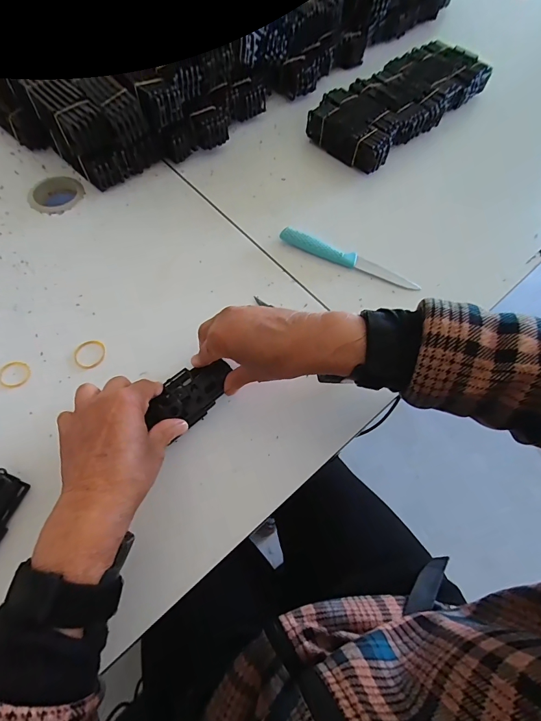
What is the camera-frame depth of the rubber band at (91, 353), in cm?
38.8
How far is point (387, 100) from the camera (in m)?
0.575
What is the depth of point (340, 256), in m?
0.453
